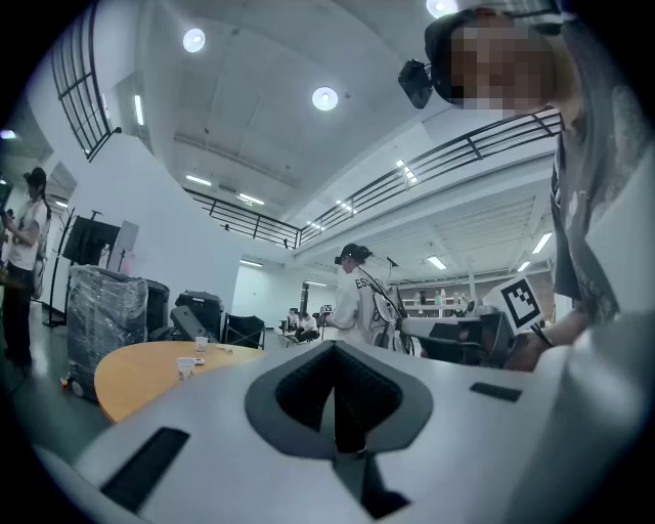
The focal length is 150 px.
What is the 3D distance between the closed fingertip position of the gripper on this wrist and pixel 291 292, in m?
5.368

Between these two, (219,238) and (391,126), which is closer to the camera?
(219,238)

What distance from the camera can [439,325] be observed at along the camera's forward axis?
0.165m

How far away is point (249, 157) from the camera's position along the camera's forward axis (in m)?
4.434

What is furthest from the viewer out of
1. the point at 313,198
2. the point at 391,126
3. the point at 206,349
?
the point at 313,198

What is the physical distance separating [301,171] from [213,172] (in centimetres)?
359.9

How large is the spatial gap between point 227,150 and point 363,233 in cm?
551.7

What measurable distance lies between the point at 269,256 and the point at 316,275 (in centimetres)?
181.2

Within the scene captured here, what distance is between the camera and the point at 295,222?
6778 millimetres

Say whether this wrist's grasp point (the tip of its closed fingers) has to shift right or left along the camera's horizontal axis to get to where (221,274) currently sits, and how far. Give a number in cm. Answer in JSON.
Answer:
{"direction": "left", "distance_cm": 185.7}

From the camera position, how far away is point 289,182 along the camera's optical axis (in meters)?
5.395

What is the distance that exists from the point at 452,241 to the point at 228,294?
4.515 m

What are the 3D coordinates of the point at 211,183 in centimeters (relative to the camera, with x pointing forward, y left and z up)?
(504.4, 491.8, 327.5)

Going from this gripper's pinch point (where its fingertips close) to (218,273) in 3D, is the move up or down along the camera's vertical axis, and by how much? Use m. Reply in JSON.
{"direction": "down", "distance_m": 0.125}

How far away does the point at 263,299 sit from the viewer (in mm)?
4655

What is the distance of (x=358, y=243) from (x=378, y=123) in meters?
3.164

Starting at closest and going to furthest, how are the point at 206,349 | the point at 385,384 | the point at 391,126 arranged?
the point at 385,384 → the point at 206,349 → the point at 391,126

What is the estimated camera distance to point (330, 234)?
3273 millimetres

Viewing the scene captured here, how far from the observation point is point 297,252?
4.217m

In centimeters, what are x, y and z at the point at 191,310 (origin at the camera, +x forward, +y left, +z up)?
(136.8, 157.1, -53.8)

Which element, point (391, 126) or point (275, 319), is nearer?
point (391, 126)

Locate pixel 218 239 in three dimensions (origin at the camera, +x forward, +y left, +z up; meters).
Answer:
(2.362, 1.971, 0.407)

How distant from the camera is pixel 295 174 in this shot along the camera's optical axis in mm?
5026

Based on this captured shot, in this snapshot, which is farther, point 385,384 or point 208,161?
point 208,161

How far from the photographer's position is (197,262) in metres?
2.018

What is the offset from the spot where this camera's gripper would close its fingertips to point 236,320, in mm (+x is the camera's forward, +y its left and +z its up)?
(1804, 1328, -759)

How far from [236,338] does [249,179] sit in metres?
5.921
